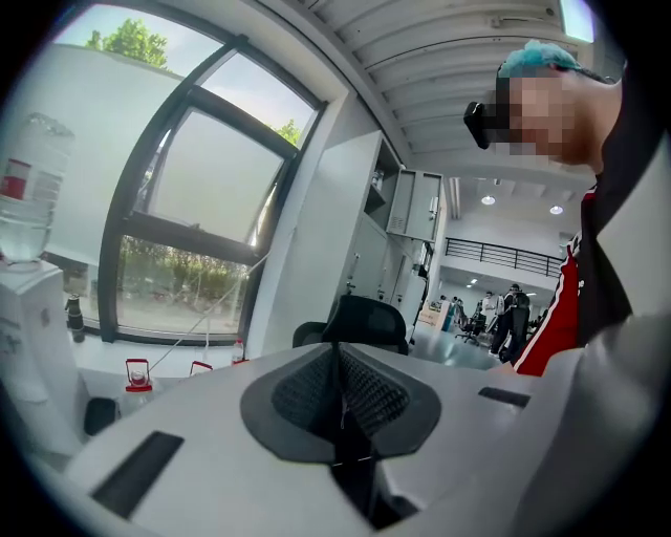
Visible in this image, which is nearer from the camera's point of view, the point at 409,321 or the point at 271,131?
the point at 271,131

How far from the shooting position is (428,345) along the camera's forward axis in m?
2.644

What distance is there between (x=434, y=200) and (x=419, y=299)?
1.170m

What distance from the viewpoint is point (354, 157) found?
0.707m

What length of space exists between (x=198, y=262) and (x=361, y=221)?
1.025 m

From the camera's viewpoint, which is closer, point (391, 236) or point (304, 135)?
point (391, 236)

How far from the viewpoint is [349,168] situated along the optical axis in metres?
0.713

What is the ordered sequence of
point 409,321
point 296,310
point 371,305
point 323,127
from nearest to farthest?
point 371,305 → point 296,310 → point 323,127 → point 409,321

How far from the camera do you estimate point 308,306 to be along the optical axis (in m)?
0.688

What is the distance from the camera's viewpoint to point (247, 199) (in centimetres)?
104.0

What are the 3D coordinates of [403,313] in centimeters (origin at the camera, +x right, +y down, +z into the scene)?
(59.9, 43.0, 135.0)

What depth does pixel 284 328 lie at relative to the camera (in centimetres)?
77.5

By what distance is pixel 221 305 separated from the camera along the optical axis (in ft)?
3.362

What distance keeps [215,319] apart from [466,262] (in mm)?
7206

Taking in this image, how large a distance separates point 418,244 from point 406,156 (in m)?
1.337

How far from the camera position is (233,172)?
897 millimetres

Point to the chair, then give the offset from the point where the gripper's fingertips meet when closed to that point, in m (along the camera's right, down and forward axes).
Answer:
[363, 322], offset (0.094, 0.167, 0.482)

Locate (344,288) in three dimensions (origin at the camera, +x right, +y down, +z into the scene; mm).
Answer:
(30, 94, 640)
